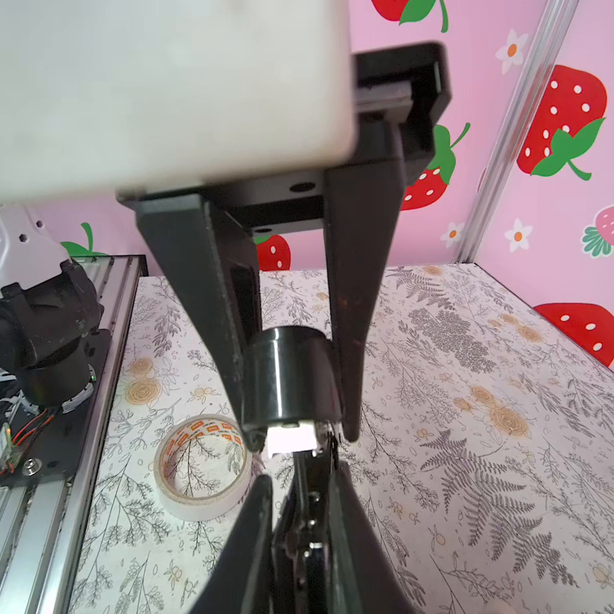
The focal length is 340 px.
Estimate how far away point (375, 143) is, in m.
0.085
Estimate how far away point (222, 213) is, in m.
0.100
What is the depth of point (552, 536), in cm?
32.8
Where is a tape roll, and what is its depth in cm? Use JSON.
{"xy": [202, 453], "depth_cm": 35.9}
